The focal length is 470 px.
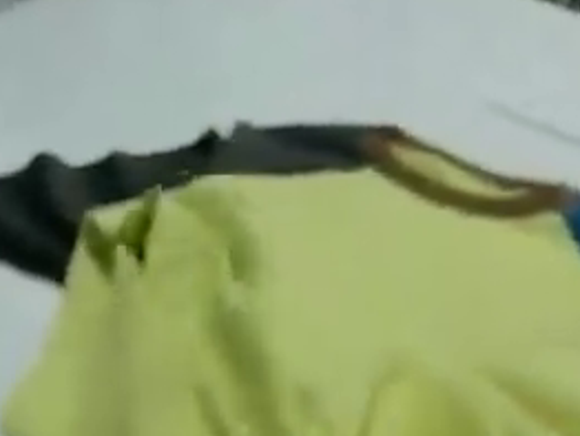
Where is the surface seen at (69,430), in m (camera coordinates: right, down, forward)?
(-0.092, 0.083, 0.160)

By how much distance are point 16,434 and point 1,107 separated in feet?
1.482

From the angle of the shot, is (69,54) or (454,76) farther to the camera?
(69,54)

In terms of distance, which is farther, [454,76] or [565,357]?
[454,76]

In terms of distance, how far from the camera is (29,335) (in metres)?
0.208

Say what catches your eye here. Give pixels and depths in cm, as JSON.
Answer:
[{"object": "grey sleeve", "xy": [38, 209], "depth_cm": 28.1}]

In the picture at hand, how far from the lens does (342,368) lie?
16.1cm

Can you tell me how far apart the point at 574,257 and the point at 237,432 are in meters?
0.191

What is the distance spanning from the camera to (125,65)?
0.505 m

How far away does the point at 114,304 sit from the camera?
7.57 inches

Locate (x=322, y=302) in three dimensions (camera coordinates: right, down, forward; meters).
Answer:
(0.013, 0.035, 0.190)

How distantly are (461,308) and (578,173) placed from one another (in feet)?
0.603

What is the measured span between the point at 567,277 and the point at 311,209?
140mm

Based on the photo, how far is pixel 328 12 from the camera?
2.020 ft

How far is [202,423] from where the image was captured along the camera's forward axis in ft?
0.458

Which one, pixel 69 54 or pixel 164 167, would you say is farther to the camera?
pixel 69 54

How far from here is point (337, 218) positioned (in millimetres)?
245

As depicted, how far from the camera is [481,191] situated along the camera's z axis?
0.260 m
